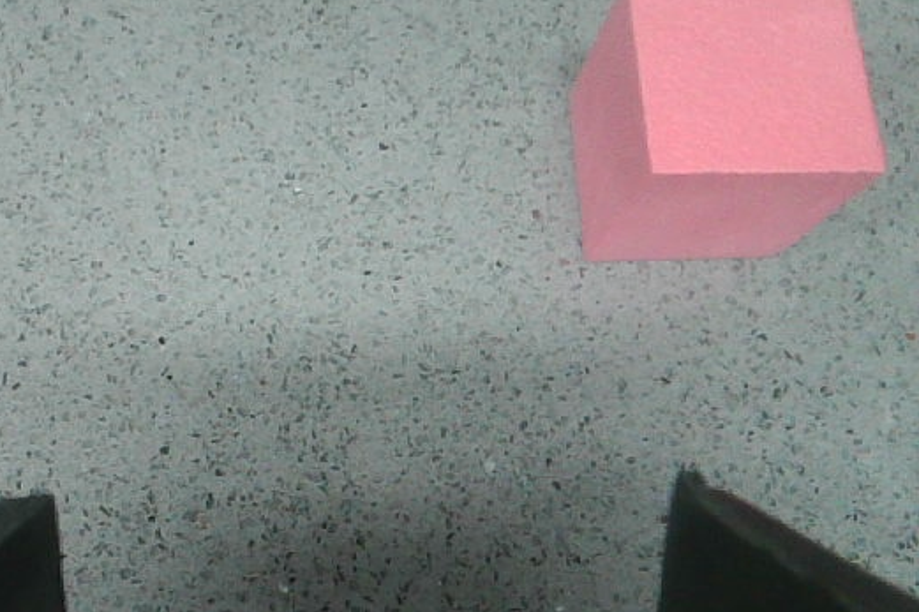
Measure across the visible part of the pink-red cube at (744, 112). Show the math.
Physical size ~ 8.2 cm
Endpoints: (572, 118), (873, 109)
Size in pixels = sqrt((873 - 572)**2 + (118 - 109)**2) = 301 px
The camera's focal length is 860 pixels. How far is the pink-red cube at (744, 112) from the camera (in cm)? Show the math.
Distance = focal length * physical size / size in pixels = 860 * 8.2 / 301 = 23.4 cm
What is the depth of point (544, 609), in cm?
23.9
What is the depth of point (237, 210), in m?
0.270
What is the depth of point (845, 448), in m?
0.255
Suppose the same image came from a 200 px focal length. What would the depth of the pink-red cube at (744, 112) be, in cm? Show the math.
Distance = focal length * physical size / size in pixels = 200 * 8.2 / 301 = 5.4 cm
